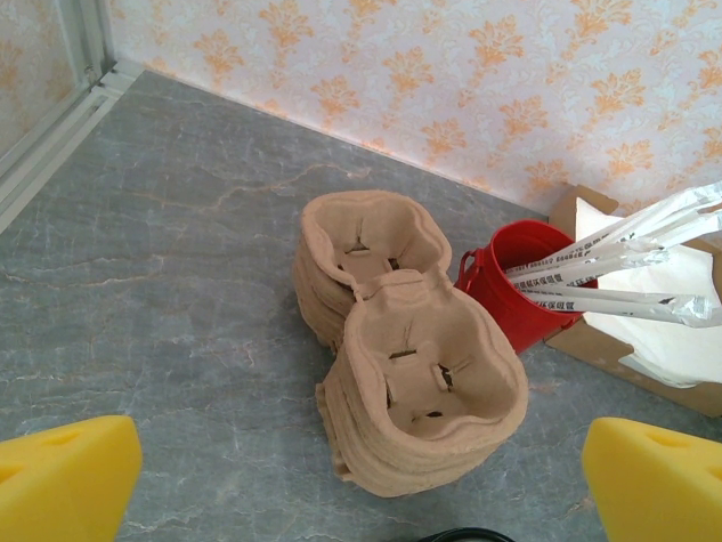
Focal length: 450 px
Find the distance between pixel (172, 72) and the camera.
approximately 54.4 cm

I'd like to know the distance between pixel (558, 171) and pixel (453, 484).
approximately 40.2 cm

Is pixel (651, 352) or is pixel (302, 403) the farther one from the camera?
pixel (651, 352)

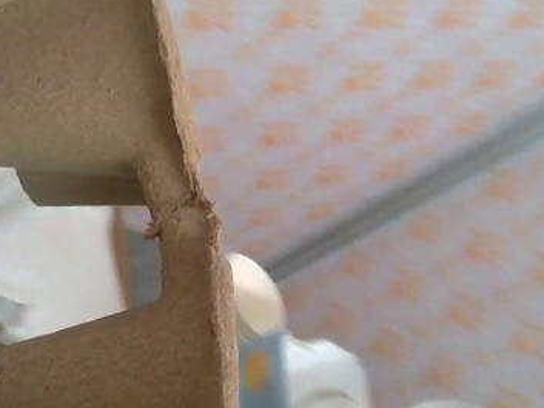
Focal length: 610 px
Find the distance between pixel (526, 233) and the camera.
approximately 86.2 cm

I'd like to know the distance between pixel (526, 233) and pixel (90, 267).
approximately 59.1 cm

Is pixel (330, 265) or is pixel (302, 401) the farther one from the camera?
pixel (330, 265)

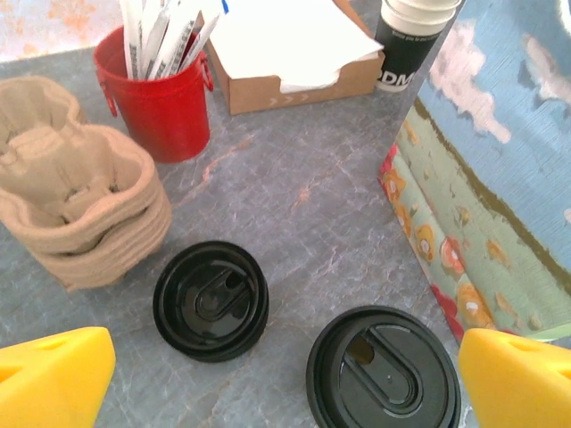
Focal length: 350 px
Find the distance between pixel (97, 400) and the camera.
approximately 8.8 cm

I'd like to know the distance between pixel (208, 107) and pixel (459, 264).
approximately 34.5 cm

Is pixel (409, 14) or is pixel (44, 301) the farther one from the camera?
pixel (409, 14)

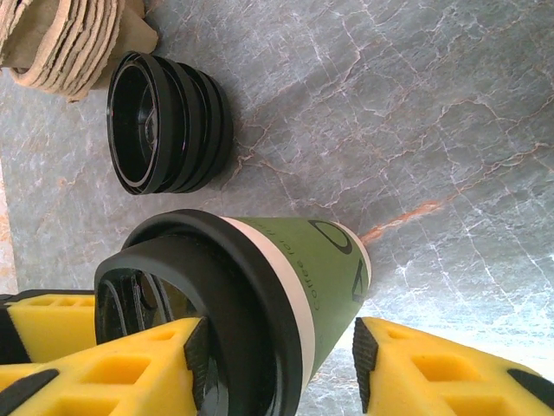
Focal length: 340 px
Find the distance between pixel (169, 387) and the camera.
approximately 6.4 cm

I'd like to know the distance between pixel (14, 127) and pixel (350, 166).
approximately 48.6 cm

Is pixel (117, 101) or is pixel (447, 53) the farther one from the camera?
pixel (117, 101)

